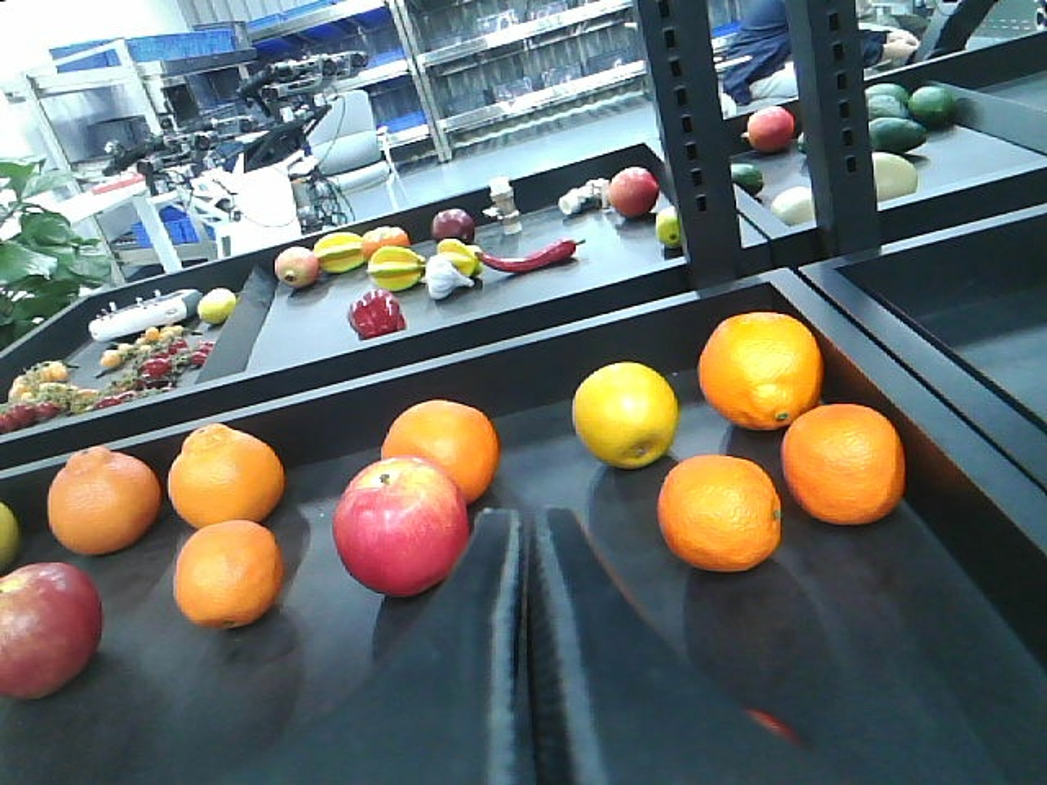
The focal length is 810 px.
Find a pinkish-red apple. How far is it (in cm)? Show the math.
Location: (633, 187)
Endpoints: (616, 208), (651, 174)
Size in pixels = √((651 − 616)² + (208 − 174)²) = 49 px
True size ≈ 7.5 cm
Distance from the camera = focal length × true size ÷ size in pixels = 810 × 7.5 ÷ 49 = 124.0 cm
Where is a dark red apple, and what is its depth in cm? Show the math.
Location: (49, 597)
Endpoints: (51, 563), (51, 692)
Size in pixels = 692 − 563 = 129 px
True size ≈ 9.2 cm
Distance from the camera = focal length × true size ÷ size in pixels = 810 × 9.2 ÷ 129 = 57.8 cm
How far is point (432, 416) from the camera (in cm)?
65.7
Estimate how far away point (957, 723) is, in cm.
38.2
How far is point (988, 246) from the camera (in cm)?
73.1
